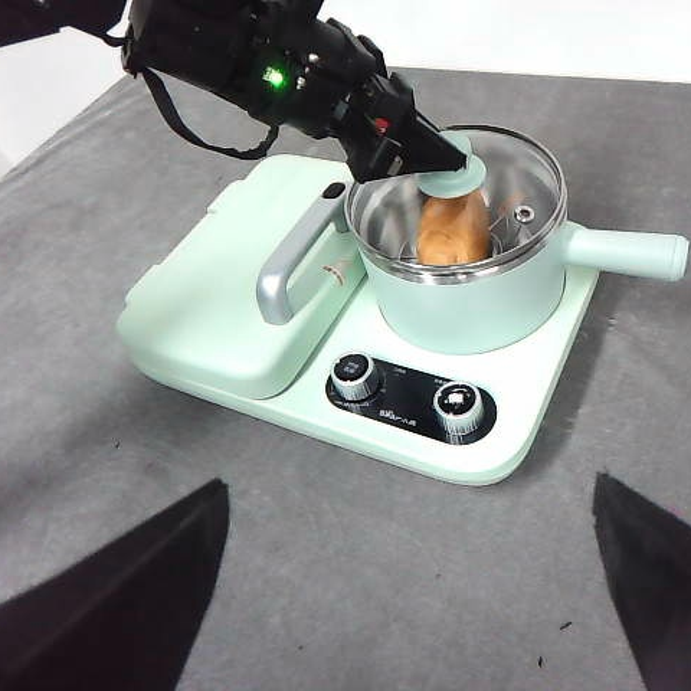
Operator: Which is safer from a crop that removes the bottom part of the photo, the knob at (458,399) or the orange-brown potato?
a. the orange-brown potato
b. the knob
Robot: a.
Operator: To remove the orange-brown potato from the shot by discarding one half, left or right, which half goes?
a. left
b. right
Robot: b.
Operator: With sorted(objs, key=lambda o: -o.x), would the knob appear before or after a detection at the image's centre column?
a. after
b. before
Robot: b.
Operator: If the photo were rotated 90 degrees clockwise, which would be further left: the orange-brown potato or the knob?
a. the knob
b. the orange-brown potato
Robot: a.
